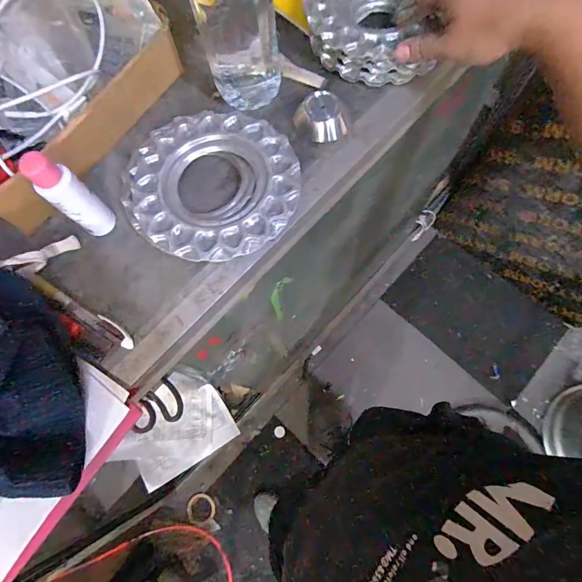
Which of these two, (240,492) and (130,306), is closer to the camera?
(130,306)

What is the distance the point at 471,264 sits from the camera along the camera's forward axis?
1369 mm

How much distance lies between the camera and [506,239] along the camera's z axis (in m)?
1.255

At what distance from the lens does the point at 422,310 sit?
143.4 cm

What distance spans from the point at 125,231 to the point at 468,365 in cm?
136.6

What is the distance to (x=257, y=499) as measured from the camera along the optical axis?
1247mm

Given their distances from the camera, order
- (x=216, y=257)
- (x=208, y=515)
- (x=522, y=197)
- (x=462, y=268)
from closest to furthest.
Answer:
(x=216, y=257) → (x=522, y=197) → (x=208, y=515) → (x=462, y=268)

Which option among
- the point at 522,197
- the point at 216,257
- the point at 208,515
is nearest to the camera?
the point at 216,257

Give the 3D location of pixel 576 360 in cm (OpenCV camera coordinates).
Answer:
(104.1, 25.5, 128.9)

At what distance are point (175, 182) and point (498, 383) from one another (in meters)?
1.390

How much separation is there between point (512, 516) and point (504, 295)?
4.413 ft

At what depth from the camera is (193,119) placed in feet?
1.240

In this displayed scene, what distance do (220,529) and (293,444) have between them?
37.3 centimetres

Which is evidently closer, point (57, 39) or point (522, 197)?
point (57, 39)

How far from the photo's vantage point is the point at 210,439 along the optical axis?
767 mm

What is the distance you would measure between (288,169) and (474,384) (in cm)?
129.1

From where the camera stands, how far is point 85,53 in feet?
1.297

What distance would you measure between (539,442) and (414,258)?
0.773 meters

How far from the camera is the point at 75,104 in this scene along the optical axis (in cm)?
38.1

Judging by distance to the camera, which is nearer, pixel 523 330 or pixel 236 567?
pixel 236 567

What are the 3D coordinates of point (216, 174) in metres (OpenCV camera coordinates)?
(-0.080, -0.124, 0.377)

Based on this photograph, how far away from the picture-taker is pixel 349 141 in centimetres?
38.8

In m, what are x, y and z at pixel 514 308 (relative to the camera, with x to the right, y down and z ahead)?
(0.859, 0.067, 1.357)
